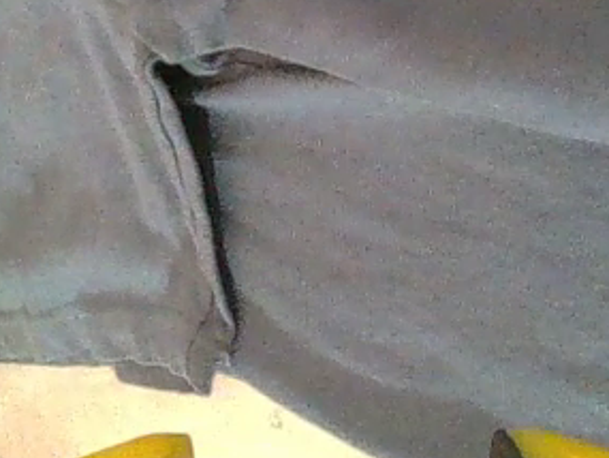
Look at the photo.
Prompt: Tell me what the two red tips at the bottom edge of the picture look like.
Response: The tips at the bottom edge are yellow rather than red, and only partly in view.

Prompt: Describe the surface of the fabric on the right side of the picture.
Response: Plain, with soft wrinkles

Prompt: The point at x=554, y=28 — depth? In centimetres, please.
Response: Somewhere near 17.9 centimeters.

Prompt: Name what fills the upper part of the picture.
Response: Grey, folded cloth

